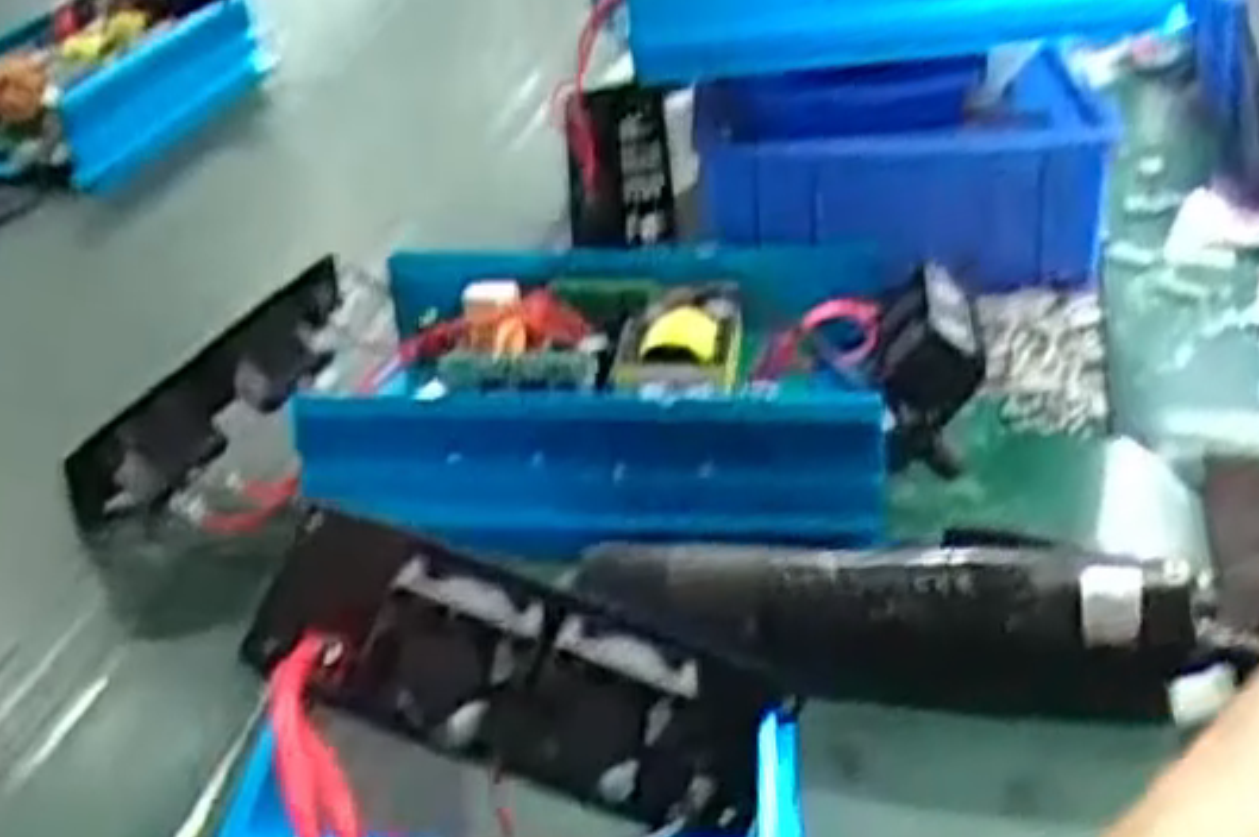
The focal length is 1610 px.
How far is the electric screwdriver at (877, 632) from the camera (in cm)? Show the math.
Edges: (619, 610), (1258, 645)
Actual size parallel to the image plane ≈ 20.9 cm
Size in pixels = √((1258 - 619)² + (645 - 610)²) = 640 px
Depth = focal length × actual size / size in pixels = 1610 × 20.9 / 640 = 52.6 cm
